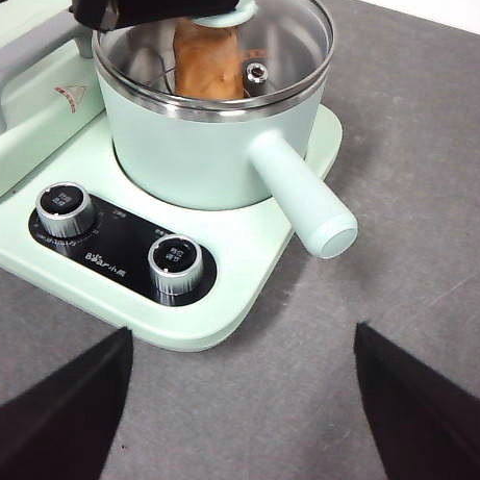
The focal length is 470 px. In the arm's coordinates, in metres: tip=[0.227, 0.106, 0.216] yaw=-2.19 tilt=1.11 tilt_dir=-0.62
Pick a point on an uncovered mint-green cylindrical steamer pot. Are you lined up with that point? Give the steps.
Uncovered mint-green cylindrical steamer pot: pixel (202, 154)
Spot straight below the gripper: below the image
Offset right in the image ~ -0.026 m
Offset up in the image ~ 0.169 m
Image right, in the arm's axes = (cos(yaw), sin(yaw)) = (cos(-2.19), sin(-2.19)) = (-0.580, -0.814)
Image up, in the arm's axes = (-sin(yaw), cos(yaw)) = (0.814, -0.580)
Move = offset right * image right + offset up * image up = -0.026 * (-0.580, -0.814) + 0.169 * (0.814, -0.580) = (0.153, -0.077) m
Target = tip + move = (0.227, 0.106) + (0.153, -0.077) = (0.380, 0.029) m
Distance to move = sqrt(0.153**2 + (-0.077)**2) = 0.171 m
Lined up (within 0.02 m)? 0.171 >= 0.02, so no
